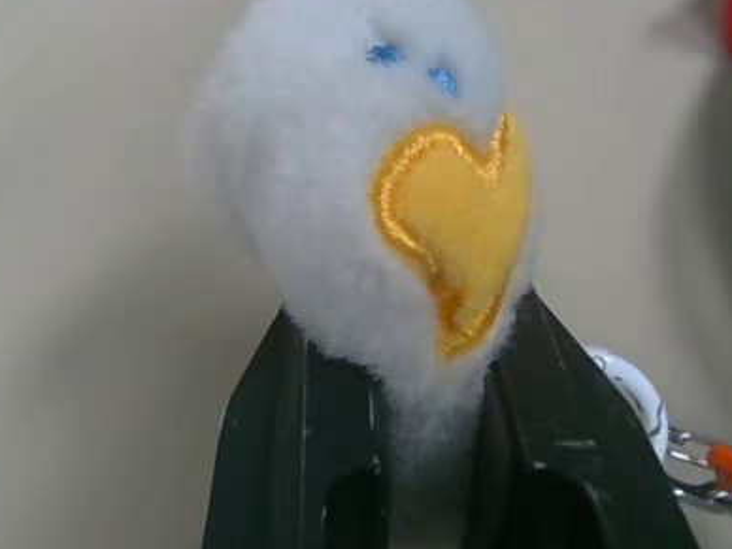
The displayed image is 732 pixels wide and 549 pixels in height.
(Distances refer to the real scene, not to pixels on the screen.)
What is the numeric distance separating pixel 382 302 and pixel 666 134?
11.4 centimetres

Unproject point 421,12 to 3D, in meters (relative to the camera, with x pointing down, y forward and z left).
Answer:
(-0.028, 0.077, -0.006)

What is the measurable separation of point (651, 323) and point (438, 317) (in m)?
0.089

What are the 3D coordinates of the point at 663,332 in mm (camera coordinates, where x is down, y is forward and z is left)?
(11, 142, -56)

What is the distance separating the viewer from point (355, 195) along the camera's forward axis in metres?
0.066

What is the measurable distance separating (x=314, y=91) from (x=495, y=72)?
0.072ft

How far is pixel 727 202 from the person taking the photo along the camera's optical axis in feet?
0.491

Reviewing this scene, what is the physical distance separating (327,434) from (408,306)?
0.014 meters

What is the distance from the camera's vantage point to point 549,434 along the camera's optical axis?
6.3 cm

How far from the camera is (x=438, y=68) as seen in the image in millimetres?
75

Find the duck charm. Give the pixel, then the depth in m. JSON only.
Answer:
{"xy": [374, 174], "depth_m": 0.067}

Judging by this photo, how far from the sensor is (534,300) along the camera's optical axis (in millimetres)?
81

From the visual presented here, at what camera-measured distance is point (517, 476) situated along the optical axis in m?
0.063

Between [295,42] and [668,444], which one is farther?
[668,444]

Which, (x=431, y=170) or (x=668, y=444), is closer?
(x=431, y=170)

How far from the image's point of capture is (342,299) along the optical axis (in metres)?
0.067

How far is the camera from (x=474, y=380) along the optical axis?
0.070 meters

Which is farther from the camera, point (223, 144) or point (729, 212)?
point (729, 212)
